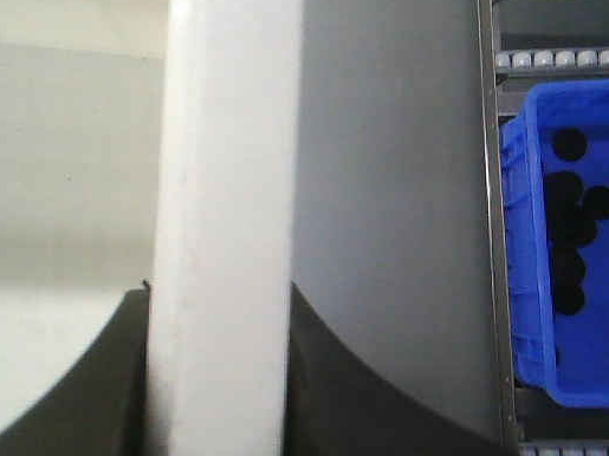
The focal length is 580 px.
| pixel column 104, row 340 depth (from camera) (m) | 0.09 |
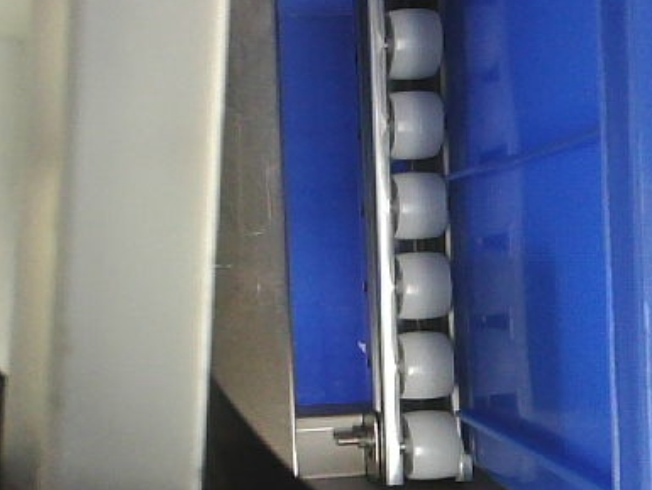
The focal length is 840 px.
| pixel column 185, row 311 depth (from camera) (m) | 0.08 |
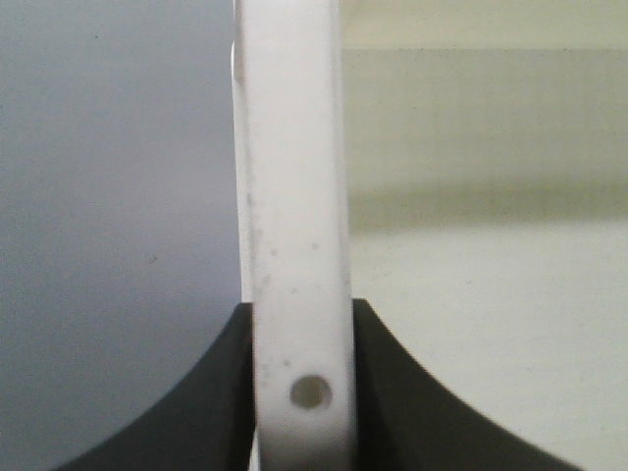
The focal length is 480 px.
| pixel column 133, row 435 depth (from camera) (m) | 0.07 |
